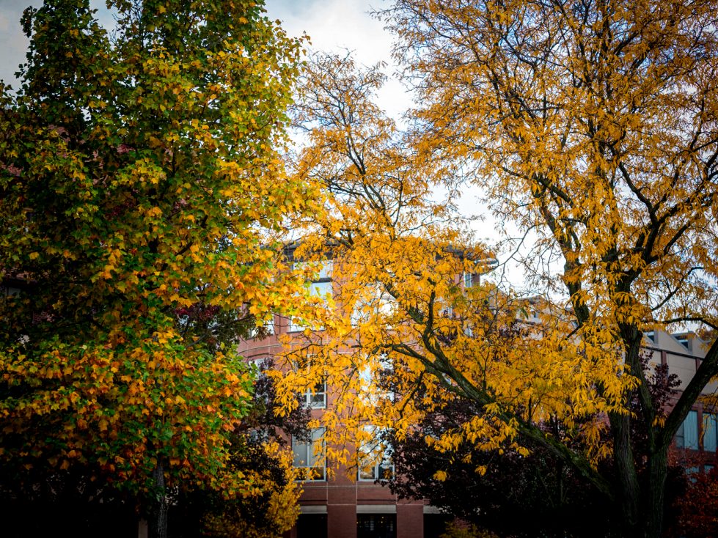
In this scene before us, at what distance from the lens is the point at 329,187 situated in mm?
14764

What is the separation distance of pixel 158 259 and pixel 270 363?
2238cm

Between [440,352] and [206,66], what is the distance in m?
7.06

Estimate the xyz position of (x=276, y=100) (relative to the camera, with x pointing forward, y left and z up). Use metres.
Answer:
(13.82, 1.57, 3.20)

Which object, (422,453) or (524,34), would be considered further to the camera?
(422,453)

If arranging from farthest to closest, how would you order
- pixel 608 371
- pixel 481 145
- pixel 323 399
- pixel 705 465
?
pixel 705 465 → pixel 323 399 → pixel 481 145 → pixel 608 371

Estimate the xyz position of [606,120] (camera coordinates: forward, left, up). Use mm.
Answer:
(11983, -4048, 2432)

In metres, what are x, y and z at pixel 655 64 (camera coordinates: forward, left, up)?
(12.61, -5.11, 3.52)

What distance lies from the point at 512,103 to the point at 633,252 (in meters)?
3.49

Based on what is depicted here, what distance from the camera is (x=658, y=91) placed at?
12503mm

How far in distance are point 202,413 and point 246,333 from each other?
33.1ft

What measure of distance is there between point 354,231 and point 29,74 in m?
6.80

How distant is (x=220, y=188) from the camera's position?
1277 cm

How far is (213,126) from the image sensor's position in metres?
13.8

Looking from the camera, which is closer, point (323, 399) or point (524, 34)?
point (524, 34)

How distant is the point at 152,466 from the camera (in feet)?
40.0

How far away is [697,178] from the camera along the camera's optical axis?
12591 mm

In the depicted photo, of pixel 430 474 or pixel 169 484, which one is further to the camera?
pixel 430 474

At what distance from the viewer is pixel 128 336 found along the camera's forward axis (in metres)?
12.3

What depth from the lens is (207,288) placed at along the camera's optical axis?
13.0 metres

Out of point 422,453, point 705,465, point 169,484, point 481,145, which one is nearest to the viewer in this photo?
point 481,145

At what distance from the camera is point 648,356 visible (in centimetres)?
2579

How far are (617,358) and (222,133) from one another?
25.9 feet
